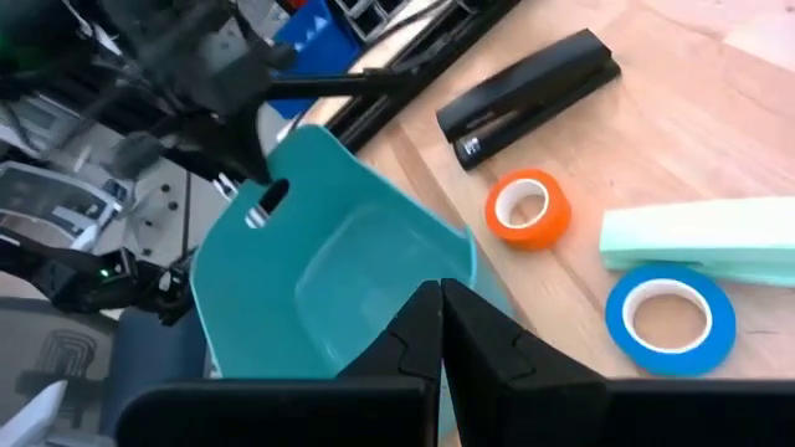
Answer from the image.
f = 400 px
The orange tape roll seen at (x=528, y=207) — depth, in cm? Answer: 33.4
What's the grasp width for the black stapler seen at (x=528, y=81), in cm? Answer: 5.9
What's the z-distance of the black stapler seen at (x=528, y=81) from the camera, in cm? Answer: 32.7
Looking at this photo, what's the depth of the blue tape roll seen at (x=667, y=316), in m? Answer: 0.242
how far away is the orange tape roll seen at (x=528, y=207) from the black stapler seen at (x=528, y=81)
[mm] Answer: 103
